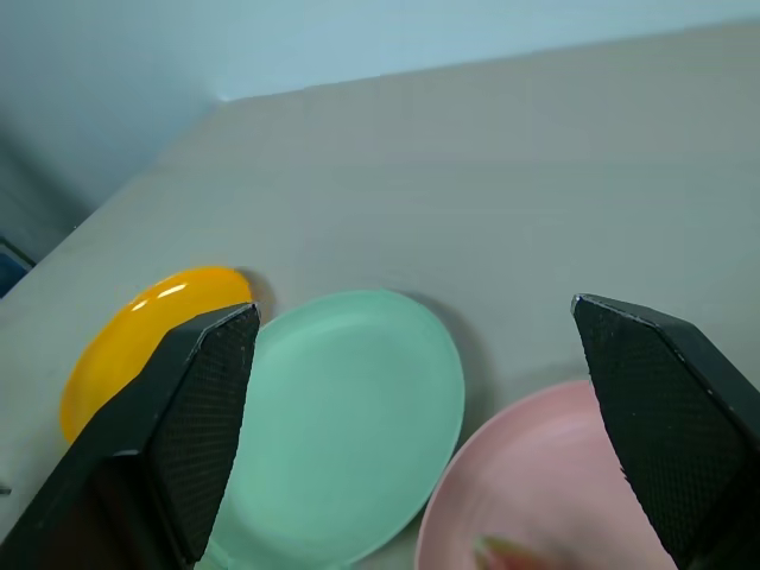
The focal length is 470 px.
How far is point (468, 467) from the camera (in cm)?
23.1
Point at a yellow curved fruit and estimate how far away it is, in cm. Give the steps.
Pixel: (120, 350)
Edges: (60, 403), (230, 269)
Apparent span = √((230 - 60)² + (403 - 269)²) = 216 px
True span ≈ 18.9 cm
Depth = focal length × true span / apparent span = 470 × 18.9 / 216 = 41.1 cm
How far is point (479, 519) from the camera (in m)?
0.224
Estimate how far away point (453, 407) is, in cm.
27.1
